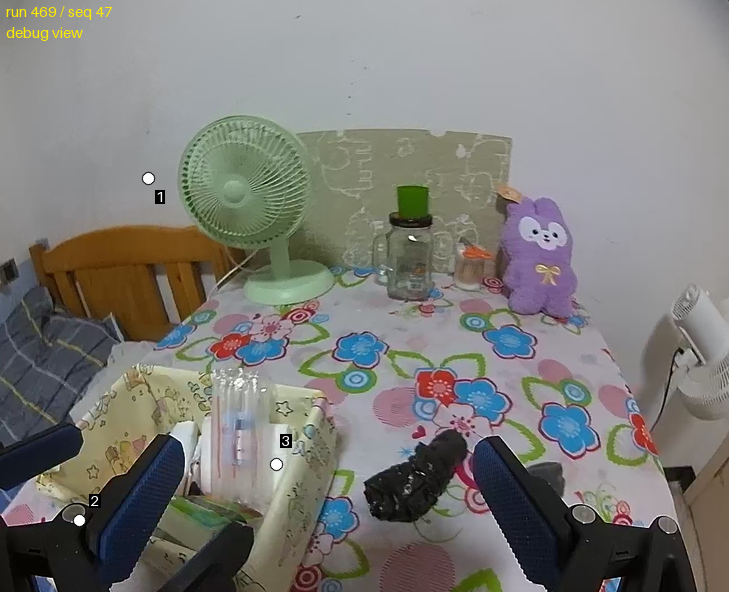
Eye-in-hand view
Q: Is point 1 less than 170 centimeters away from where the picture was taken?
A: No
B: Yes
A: B
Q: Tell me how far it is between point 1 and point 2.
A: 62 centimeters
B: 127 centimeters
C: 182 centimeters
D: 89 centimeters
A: D
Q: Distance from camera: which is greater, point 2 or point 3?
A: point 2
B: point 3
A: B
